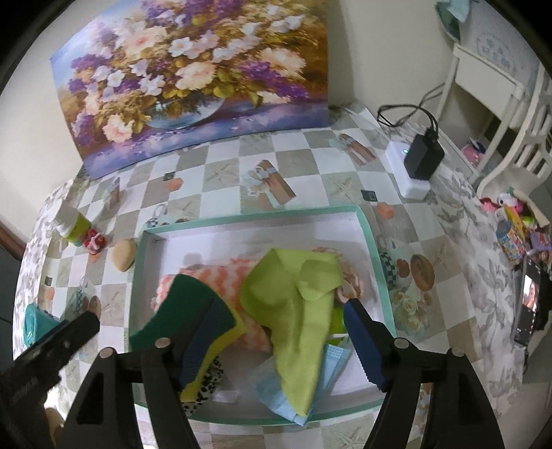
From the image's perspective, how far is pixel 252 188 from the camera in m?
0.304

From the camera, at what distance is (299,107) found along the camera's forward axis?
343 millimetres

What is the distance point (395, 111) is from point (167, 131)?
20.98 inches

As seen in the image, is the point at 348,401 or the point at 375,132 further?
the point at 375,132

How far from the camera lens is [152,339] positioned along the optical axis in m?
0.136

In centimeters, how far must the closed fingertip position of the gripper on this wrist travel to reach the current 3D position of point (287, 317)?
6.1

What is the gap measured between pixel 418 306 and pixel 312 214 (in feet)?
0.591

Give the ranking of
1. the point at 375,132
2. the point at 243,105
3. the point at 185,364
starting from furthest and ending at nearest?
the point at 375,132 → the point at 243,105 → the point at 185,364

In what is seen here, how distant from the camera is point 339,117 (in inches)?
15.57

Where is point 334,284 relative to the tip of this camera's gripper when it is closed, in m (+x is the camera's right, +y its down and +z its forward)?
(0.048, 0.000, 0.051)

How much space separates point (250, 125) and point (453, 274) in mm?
432

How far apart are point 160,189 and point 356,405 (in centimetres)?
42.0

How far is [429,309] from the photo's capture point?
21.1 centimetres

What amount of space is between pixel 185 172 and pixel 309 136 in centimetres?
23.7

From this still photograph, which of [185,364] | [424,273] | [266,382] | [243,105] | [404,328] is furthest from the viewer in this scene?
[243,105]

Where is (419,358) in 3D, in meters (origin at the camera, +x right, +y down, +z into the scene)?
(0.056, 0.046, 0.062)

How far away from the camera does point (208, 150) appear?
0.358 m

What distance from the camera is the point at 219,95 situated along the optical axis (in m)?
0.307

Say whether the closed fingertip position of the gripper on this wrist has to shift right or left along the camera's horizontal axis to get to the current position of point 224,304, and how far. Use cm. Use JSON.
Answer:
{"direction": "left", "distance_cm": 4.2}

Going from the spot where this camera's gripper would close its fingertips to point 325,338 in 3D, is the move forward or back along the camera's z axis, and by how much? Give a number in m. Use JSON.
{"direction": "forward", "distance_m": 0.036}

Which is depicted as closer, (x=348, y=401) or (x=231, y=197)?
(x=348, y=401)

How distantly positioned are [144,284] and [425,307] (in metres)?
0.364

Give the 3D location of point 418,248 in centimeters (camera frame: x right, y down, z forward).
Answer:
(19.4, 0.6, 25.1)

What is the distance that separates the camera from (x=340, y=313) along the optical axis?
0.195m

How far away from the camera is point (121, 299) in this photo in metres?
0.235

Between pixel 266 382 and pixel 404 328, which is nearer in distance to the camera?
pixel 266 382

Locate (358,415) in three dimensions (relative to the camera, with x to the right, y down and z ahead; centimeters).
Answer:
(8.7, 18.8, 16.2)
